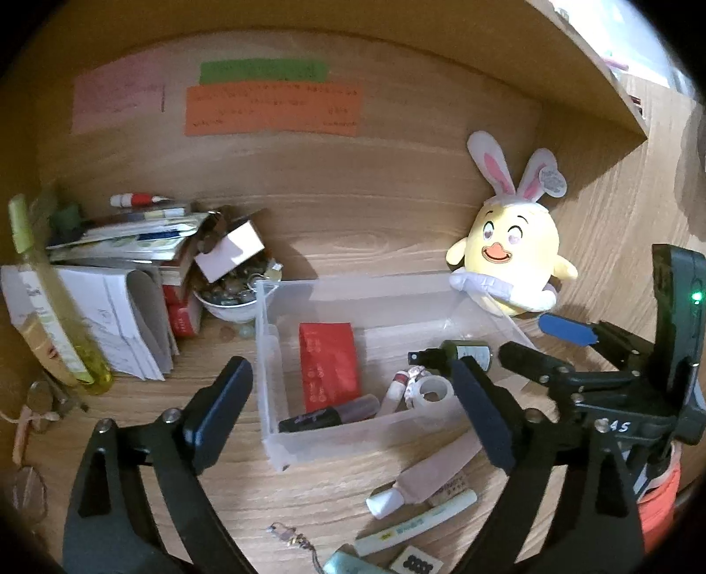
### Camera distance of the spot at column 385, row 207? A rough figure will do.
It's roughly 15 in from the lens.

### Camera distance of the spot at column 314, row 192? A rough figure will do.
It's roughly 13 in from the lens.

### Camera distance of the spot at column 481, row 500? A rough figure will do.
It's roughly 6 in from the lens.

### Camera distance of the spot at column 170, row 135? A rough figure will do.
It's roughly 9 in from the lens.

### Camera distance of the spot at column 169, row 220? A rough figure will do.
It's roughly 8 in from the lens.

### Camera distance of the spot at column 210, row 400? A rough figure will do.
It's roughly 3 in from the lens.

